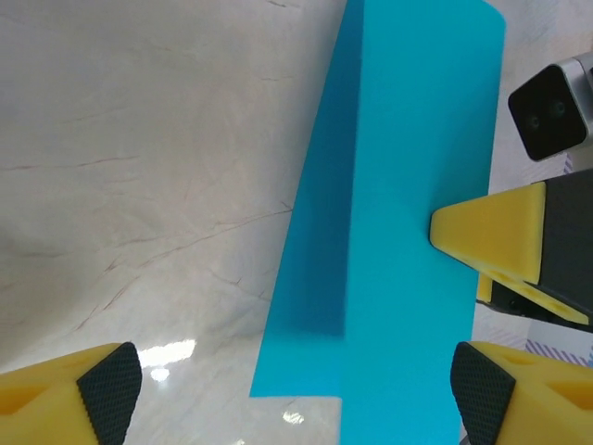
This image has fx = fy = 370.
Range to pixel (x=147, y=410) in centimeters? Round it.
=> 13 cm
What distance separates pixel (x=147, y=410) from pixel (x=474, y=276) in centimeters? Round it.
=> 14 cm
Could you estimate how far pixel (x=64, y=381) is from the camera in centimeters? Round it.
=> 7 cm
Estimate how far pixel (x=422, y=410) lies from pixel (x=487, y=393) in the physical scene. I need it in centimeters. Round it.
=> 9 cm
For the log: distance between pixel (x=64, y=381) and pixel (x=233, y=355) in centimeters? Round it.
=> 9 cm
